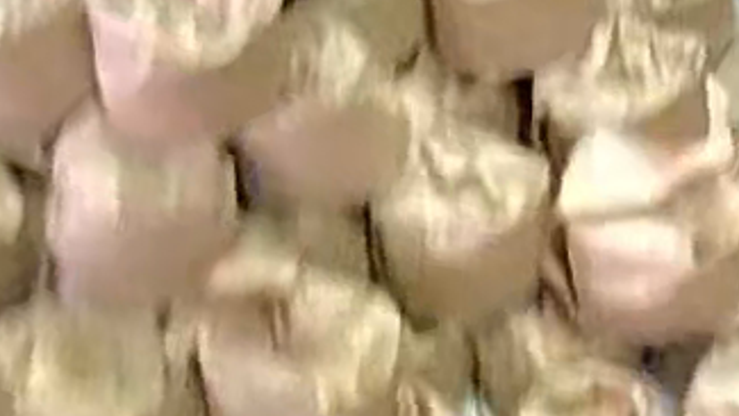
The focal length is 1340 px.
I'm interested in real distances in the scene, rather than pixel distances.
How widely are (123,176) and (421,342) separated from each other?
0.141 meters

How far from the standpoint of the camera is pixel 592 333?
1.844ft

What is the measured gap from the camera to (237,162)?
1.783ft

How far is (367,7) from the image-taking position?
600 mm

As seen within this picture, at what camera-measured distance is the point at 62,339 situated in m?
0.532

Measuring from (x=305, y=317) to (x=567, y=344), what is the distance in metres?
0.114

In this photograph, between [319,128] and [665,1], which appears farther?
[665,1]

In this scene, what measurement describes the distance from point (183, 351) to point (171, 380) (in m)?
0.012

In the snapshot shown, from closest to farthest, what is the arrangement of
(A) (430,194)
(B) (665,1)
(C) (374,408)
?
(C) (374,408), (A) (430,194), (B) (665,1)

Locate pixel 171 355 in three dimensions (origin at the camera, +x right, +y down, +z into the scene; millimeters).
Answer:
(-74, 55, 523)

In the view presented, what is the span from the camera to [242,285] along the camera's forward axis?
1.716ft

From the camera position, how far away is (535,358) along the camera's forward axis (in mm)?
566

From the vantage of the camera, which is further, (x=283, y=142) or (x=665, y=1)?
(x=665, y=1)

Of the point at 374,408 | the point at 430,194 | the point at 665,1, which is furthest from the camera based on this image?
the point at 665,1

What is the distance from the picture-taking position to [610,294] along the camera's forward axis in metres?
0.537

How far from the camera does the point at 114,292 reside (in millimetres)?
535

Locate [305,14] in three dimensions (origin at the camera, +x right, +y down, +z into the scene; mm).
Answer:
(-27, -82, 574)

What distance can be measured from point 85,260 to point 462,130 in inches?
6.53

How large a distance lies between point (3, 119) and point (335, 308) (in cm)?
16.1

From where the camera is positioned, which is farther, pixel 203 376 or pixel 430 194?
pixel 430 194

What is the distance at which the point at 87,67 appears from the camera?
55.1 cm

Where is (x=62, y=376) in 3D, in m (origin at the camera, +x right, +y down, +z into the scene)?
(-0.115, 0.063, 0.530)

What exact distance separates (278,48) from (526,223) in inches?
5.07
